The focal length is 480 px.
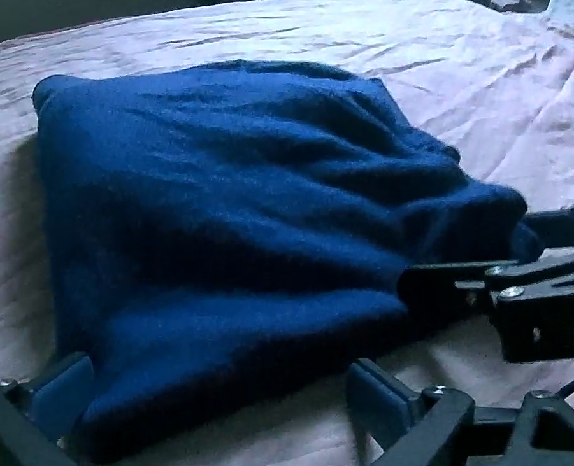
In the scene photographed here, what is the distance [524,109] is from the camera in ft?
1.223

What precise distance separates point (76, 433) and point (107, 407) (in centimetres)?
1.4

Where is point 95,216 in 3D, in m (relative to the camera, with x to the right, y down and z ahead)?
(-0.076, -0.007, 0.178)

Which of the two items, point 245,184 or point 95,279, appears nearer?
point 95,279

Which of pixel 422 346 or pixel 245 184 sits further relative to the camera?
pixel 245 184

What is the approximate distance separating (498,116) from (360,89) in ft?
0.500

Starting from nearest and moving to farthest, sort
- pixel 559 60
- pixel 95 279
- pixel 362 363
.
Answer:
pixel 362 363
pixel 95 279
pixel 559 60

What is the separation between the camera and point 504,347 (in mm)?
132

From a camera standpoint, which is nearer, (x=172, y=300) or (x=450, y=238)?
(x=172, y=300)

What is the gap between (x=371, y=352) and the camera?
6.70 inches

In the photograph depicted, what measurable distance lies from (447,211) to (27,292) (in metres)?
0.192

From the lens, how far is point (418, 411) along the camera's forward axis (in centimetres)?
10.5

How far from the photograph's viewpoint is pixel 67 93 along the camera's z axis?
0.779 ft

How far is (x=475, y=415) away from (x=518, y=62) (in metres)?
0.530

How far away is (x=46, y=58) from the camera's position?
48.6 cm

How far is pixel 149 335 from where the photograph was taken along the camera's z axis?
15.1 cm

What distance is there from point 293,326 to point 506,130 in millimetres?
273

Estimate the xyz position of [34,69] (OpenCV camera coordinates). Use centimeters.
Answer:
(-28.0, -19.1, 45.9)

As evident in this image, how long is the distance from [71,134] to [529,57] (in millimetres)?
548

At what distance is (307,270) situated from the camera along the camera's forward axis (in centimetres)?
17.9

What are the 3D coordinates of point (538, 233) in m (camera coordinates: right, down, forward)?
(0.122, -0.001, 0.206)

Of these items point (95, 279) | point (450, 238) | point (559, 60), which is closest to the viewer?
point (95, 279)

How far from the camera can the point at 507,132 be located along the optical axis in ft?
1.092
